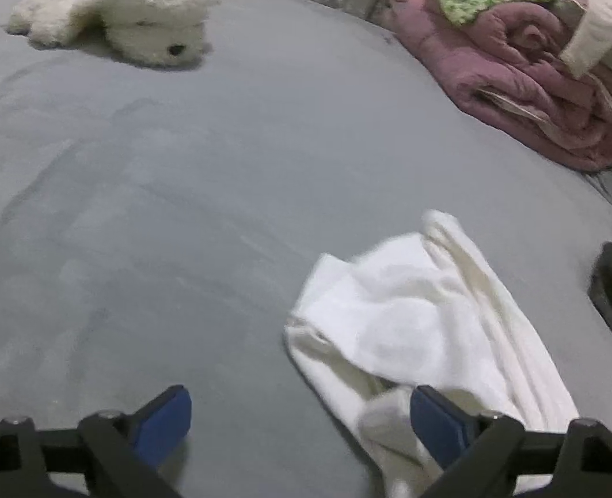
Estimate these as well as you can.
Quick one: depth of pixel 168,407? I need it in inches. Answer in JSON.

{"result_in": 4.7}

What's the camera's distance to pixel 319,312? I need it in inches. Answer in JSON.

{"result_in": 8.3}

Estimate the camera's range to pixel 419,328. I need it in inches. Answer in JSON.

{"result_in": 7.6}

